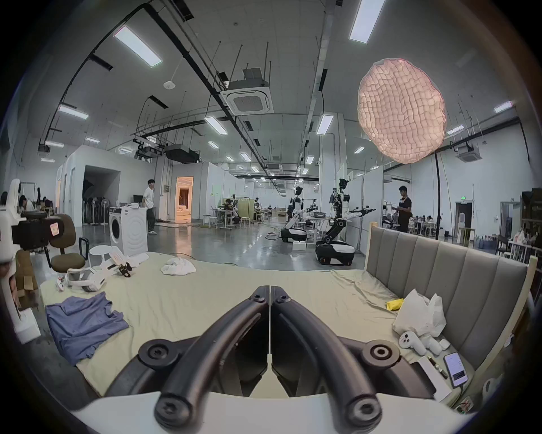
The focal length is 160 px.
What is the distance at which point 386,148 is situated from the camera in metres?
1.041

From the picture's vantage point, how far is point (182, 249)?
120.87 inches

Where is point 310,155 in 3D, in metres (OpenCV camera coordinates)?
(1.851, -2.901, 7.012)

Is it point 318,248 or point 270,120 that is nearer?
point 318,248

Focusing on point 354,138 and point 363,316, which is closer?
point 363,316

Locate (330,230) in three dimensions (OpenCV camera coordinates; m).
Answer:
(1.071, 0.245, 2.738)

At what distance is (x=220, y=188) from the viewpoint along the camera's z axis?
7554mm

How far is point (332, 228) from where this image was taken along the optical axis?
272.2 cm

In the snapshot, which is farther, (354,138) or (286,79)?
(354,138)

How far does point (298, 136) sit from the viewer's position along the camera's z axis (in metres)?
7.138

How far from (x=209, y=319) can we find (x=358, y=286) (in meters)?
0.831

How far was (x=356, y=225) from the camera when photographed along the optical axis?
3549 mm

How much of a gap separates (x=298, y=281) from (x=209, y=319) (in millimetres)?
591

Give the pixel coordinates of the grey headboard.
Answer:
(439,273)

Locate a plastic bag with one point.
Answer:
(419,317)

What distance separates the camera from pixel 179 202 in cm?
702.6

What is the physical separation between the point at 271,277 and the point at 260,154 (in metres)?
8.113

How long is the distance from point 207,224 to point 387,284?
22.224 ft

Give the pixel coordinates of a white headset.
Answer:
(85,277)

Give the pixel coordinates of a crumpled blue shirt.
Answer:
(85,326)

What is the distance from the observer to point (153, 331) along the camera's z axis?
1.214 feet
